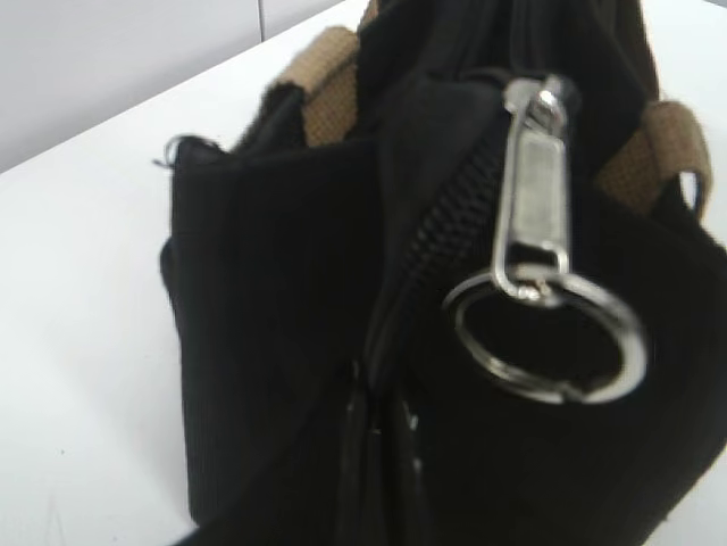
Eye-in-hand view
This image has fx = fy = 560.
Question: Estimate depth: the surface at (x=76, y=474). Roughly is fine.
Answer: 24cm.

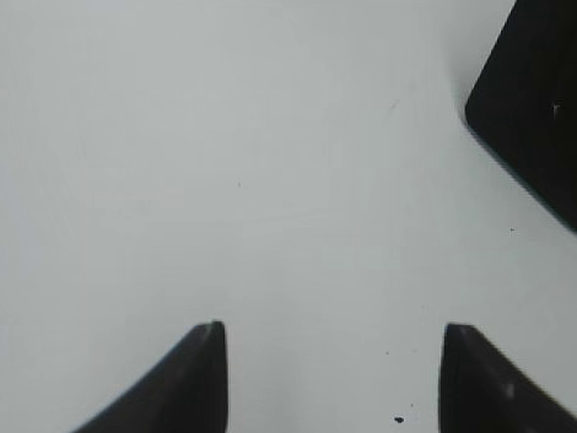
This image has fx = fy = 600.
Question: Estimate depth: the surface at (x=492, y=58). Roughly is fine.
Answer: 47cm.

